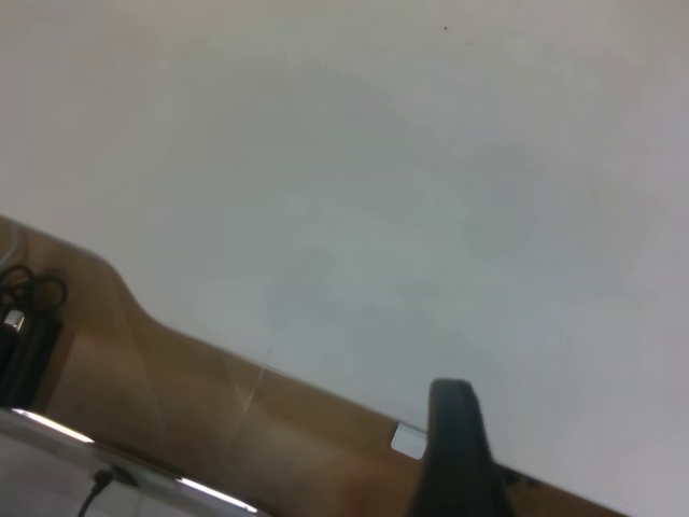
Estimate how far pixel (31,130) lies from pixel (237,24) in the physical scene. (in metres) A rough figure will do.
0.15
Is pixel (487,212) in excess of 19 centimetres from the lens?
yes
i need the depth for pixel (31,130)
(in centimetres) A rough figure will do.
43
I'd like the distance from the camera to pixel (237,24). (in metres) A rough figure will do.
0.45
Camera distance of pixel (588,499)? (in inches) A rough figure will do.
15
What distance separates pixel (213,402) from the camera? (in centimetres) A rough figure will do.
141
